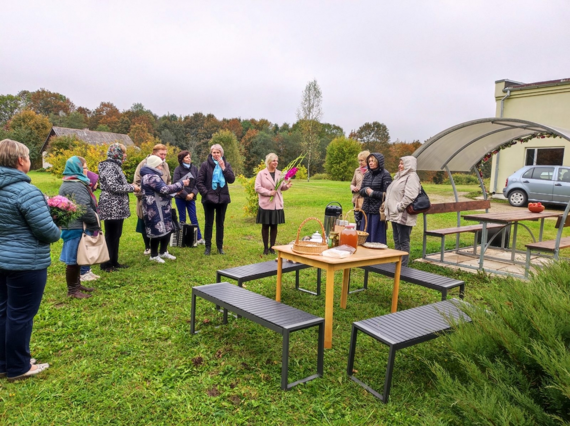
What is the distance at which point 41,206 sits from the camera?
2.91m

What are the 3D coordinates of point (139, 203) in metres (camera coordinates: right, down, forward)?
(-2.61, -0.17, 6.66)

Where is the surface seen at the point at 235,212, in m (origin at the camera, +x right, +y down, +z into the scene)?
(-1.80, -0.01, 13.43)

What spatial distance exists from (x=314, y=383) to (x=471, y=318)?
142 cm

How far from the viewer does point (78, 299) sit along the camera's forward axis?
4.75 m

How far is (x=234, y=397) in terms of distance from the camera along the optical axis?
2.87 metres

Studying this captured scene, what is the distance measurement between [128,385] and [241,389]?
0.91 meters

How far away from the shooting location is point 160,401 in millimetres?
2791

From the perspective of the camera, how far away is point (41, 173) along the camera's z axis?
99.9 ft

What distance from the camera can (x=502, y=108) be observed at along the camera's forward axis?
670 inches

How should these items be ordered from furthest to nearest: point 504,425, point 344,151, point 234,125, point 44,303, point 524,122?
1. point 234,125
2. point 344,151
3. point 524,122
4. point 44,303
5. point 504,425

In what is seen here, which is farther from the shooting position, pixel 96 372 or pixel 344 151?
pixel 344 151

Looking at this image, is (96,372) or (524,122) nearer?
(96,372)

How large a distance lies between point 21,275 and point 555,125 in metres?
19.3

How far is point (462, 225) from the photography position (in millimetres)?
12039

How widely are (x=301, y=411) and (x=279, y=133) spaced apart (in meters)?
53.3

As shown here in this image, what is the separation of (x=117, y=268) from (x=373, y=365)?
449 centimetres

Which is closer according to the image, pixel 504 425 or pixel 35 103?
pixel 504 425

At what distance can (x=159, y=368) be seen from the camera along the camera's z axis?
324 centimetres

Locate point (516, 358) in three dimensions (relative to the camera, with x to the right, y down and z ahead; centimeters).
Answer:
(114, 71, 182)

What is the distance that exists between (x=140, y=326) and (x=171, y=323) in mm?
322

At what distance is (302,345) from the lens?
3693mm

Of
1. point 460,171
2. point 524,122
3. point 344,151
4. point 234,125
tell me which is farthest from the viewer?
point 234,125
